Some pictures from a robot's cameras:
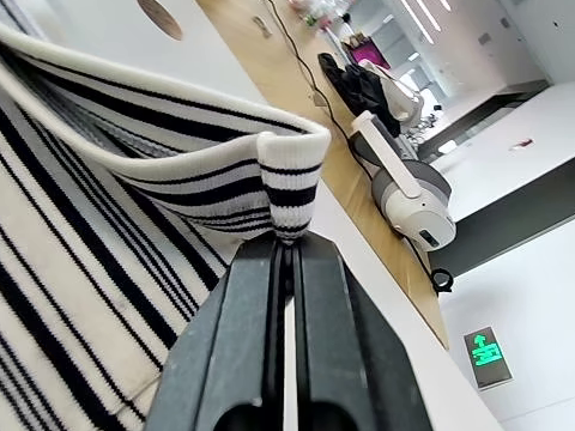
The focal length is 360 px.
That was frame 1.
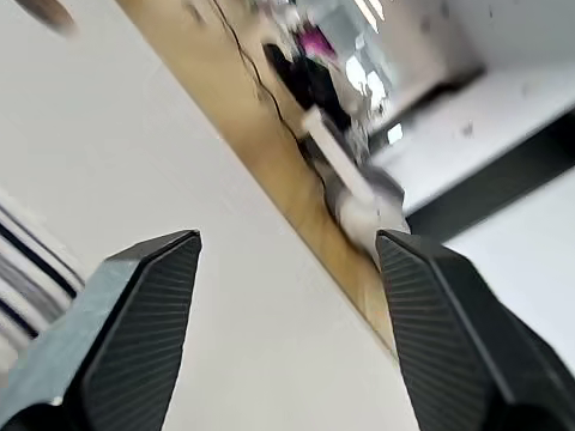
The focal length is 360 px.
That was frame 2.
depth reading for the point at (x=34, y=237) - 15.6 cm
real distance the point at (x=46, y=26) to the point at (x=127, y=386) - 28.2 cm
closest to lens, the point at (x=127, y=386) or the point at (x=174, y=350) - The point at (x=127, y=386)
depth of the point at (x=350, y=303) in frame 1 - 6.7 cm
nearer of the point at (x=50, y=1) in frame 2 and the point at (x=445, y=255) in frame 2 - The point at (x=445, y=255) in frame 2
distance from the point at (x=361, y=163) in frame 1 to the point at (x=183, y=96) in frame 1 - 62.4 cm
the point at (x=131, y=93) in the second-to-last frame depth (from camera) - 9.9 cm
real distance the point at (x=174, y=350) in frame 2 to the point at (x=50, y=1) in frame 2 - 31.0 cm
